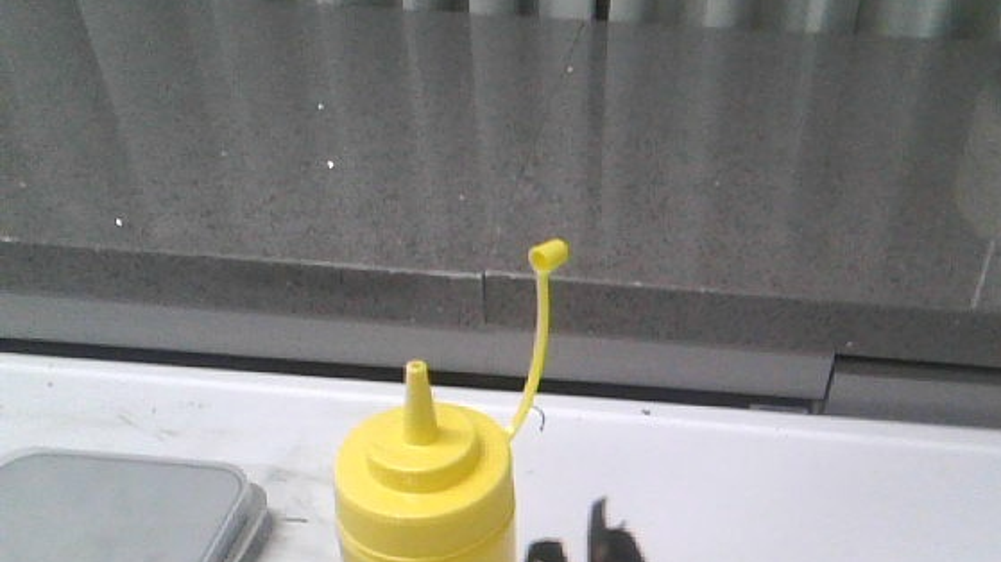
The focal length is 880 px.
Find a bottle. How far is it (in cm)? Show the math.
Position in the image: (423, 473)
Opposite edges: (336, 476), (514, 505)
Span in the image = √((514 − 336)² + (505 − 476)²) = 180 px
True span ≈ 6.0 cm
Depth = focal length × true span ÷ span in the image = 880 × 6.0 ÷ 180 = 29.3 cm
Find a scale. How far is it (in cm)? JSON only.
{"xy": [126, 550], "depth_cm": 42.0}
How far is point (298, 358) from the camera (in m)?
0.60
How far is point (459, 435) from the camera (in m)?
0.29
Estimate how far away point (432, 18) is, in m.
1.03
